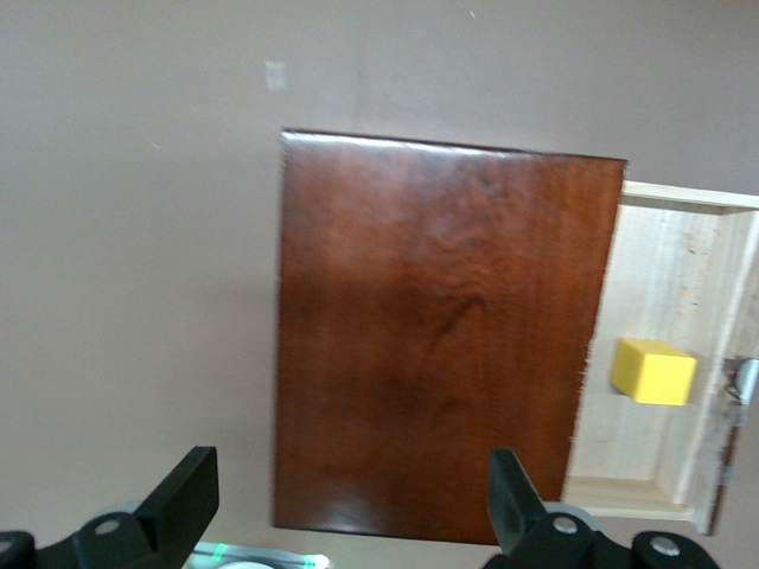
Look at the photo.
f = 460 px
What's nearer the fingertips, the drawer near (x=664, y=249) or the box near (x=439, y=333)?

the box

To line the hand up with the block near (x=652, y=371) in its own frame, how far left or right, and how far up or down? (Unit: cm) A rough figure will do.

26 cm to the right and 4 cm down

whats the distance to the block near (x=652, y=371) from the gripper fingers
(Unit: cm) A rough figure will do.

36 cm

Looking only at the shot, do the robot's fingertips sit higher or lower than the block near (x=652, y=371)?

lower

